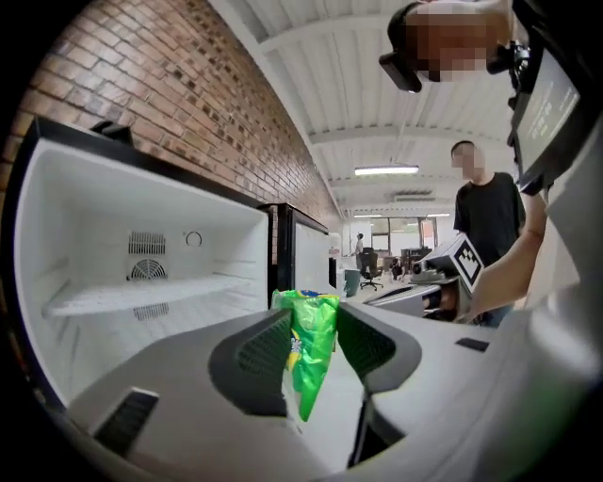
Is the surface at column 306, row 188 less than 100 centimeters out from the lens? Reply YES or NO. NO.
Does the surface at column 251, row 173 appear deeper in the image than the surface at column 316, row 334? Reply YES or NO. YES.
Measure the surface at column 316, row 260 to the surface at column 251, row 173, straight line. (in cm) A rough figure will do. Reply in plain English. About 63 centimeters.
